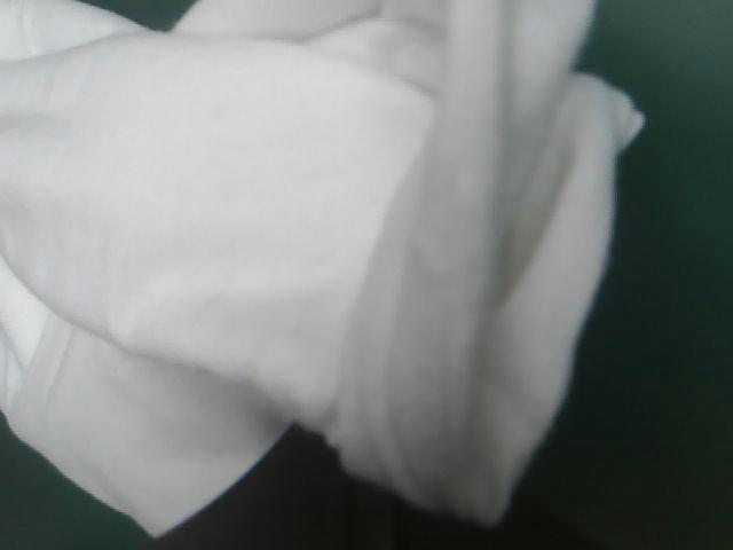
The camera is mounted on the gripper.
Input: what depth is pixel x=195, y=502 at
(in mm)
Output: 135 mm.
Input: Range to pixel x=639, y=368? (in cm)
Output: 10.0 cm.
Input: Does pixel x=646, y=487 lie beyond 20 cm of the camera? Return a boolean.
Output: False
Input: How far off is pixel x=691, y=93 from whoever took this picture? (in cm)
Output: 8.8 cm.
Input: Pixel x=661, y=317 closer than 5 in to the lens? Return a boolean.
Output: True
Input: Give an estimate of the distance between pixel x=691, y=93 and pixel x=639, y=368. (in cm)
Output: 4.6 cm.
